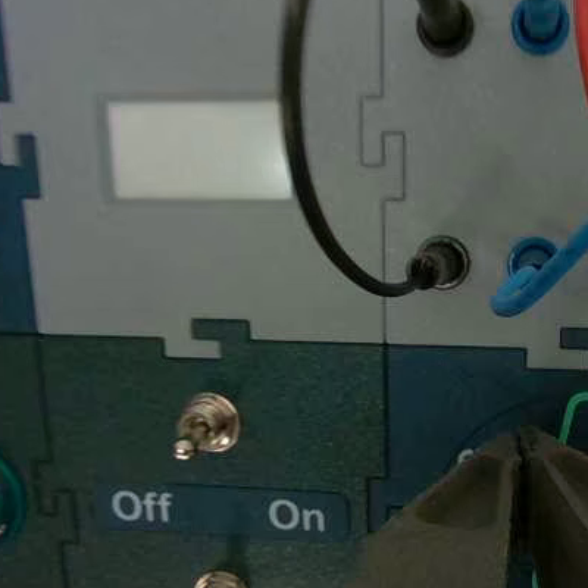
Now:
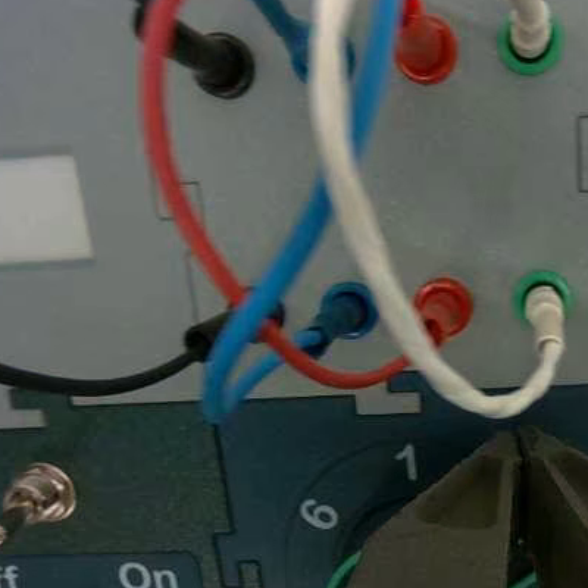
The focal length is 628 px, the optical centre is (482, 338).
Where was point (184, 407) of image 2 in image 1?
[357, 349]
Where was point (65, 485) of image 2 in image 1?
[232, 416]
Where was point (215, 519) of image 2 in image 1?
[372, 462]
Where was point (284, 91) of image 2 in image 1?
[499, 53]
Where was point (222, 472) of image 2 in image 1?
[385, 416]
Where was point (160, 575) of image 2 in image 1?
[309, 514]
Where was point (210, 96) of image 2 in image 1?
[428, 52]
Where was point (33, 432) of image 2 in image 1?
[208, 363]
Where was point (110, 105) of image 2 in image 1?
[330, 55]
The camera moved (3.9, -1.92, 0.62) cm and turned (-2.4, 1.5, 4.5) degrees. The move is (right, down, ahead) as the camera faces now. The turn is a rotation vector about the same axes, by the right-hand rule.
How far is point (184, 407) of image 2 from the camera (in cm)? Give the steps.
Match in image 1: (357, 349)
Lens distortion: small
Corrected for the turn = (357, 349) rotated by (2.4, -1.5, -4.5) degrees = (340, 333)
Shift in x = 340 - 184 = 156 px
Pixels from centre = 340 - 482 = -142 px
Depth = (focal length * move right - pixels from centre * move ahead) / shift = (628 * 3.9 - (-142) * 0.62) / 156 = (2449.2 - (-88.04)) / 156 = 2537.24 / 156 = 16.3 cm
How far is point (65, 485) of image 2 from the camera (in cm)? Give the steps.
Match in image 1: (232, 416)
Lens distortion: small
Corrected for the turn = (232, 416) rotated by (2.4, -1.5, -4.5) degrees = (220, 410)
Shift in x = 220 - 65 = 155 px
Pixels from centre = 220 - 482 = -262 px
Depth = (focal length * move right - pixels from centre * move ahead) / shift = (628 * 3.9 - (-262) * 0.62) / 155 = (2449.2 - (-162.44)) / 155 = 2611.64 / 155 = 16.8 cm
